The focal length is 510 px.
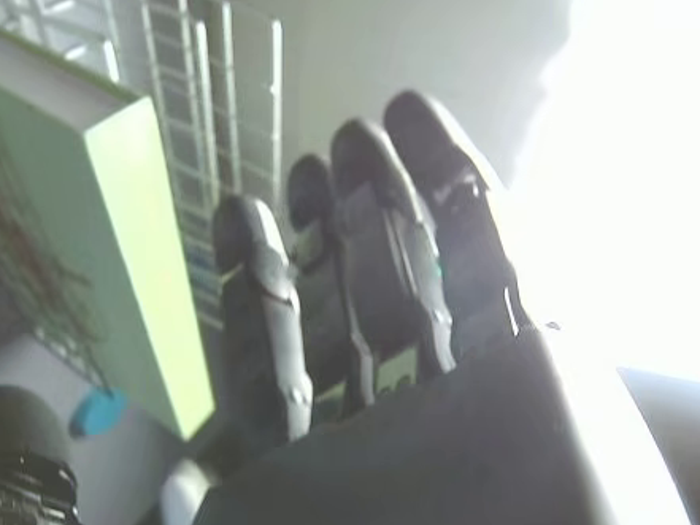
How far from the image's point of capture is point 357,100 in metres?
0.426

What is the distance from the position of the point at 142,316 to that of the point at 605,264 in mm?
389

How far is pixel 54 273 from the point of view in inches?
10.42

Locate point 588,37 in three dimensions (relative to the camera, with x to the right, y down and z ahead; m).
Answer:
(0.152, -0.143, 0.354)

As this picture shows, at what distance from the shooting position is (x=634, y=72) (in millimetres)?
358

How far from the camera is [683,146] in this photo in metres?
0.377

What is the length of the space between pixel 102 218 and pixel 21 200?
0.217ft

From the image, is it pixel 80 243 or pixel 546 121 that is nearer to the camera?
pixel 80 243

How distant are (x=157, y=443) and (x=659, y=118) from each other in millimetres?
600

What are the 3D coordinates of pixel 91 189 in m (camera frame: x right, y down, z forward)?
(-0.093, -0.026, 0.185)

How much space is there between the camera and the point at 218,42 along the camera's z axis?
41.7 centimetres

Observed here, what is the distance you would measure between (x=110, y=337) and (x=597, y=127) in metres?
0.353

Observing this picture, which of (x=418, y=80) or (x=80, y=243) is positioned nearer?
(x=80, y=243)

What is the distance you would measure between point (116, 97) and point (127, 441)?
0.475 metres

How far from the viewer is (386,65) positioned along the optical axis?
0.404 meters

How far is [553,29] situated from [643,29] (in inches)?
2.08

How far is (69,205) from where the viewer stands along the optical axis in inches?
8.10

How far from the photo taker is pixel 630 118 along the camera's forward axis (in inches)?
14.79

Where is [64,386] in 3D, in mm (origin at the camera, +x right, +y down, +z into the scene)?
(-249, 107, 429)

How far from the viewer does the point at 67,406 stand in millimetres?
445
